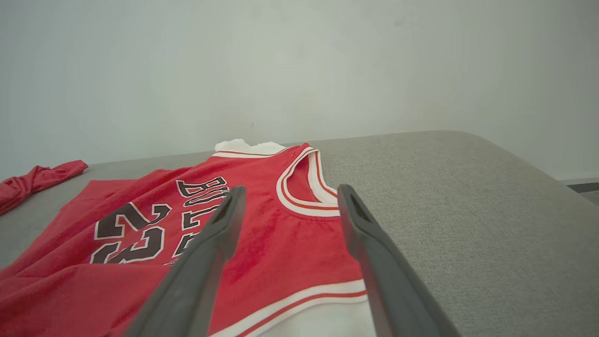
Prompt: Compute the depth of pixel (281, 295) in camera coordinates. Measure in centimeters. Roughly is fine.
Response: Roughly 19 cm.

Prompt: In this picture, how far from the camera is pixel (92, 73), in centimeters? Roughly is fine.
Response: Roughly 60 cm.

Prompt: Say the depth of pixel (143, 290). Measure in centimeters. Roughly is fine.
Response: Roughly 19 cm.

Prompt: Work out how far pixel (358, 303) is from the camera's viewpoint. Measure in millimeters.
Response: Roughly 181 mm.

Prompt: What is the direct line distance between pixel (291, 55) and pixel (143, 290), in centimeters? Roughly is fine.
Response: Roughly 57 cm.

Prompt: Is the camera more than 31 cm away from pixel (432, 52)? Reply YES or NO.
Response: YES.

